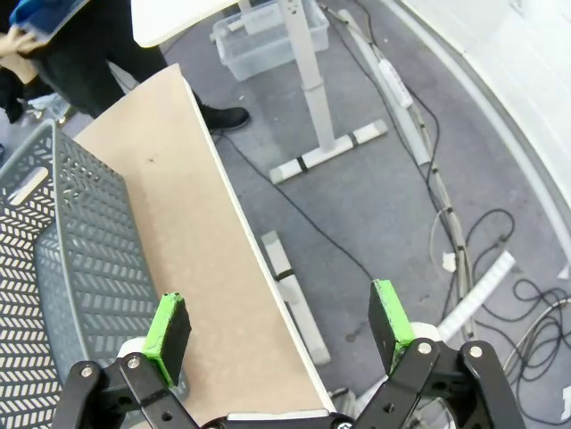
camera to point <282, 197> distance pls
Use metres. Reply in plain English.
Maybe 1.268 m.
What's the as-the-crow-flies distance from point <464, 253> to point <287, 297>? Use metres. Reply in plain English.
My estimate is 0.660 m.
Seen from the camera, which is farther off, point <134, 299> or point <365, 259>? Reply in plain English.
It would be point <365, 259>.
From the camera, how far is point <287, 297>? Use metres. Reply in plain English.
About 1.146 m from the camera.
How far off is point <464, 253> from whoever took this picture? Use metres. Reply in plain English.
Depth: 1.045 m.
Distance from point <318, 263> to point <365, 259>? Use metres. Reply in plain English.
Roughly 0.171 m in a straight line.
